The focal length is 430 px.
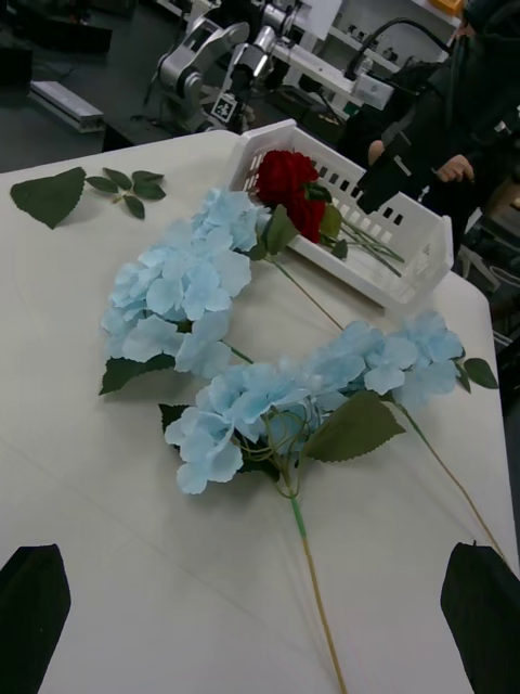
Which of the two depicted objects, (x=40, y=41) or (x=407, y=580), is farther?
(x=40, y=41)

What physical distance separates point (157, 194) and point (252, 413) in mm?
451

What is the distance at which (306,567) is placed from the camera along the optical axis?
0.328m

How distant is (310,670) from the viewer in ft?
0.916

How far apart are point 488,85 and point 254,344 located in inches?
13.39

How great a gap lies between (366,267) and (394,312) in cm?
10.7

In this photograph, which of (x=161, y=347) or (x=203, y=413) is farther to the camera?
(x=161, y=347)

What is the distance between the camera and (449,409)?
0.570 metres

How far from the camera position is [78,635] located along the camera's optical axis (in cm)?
24.2

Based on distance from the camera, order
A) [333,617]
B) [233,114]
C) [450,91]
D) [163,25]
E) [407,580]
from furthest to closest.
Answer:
1. [163,25]
2. [233,114]
3. [450,91]
4. [407,580]
5. [333,617]

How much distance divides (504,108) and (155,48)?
4880 millimetres

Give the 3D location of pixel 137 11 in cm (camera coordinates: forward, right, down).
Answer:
(497.2, -142.8, -398.3)

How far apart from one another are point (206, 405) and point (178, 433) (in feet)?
0.129

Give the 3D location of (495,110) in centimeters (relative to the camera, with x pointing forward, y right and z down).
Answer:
(40.0, 22.7, -22.6)

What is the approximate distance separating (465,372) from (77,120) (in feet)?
8.047

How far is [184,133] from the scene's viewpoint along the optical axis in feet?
7.368

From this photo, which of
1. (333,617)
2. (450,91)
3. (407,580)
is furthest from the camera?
(450,91)

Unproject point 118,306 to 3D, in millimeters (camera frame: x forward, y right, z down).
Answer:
(391, -128, -38)

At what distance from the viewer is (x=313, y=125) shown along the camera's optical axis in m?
4.465

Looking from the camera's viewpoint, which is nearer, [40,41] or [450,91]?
[450,91]

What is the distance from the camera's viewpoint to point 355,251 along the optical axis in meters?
0.783

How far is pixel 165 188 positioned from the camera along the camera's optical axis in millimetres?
665

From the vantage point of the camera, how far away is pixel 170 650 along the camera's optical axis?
0.255 metres
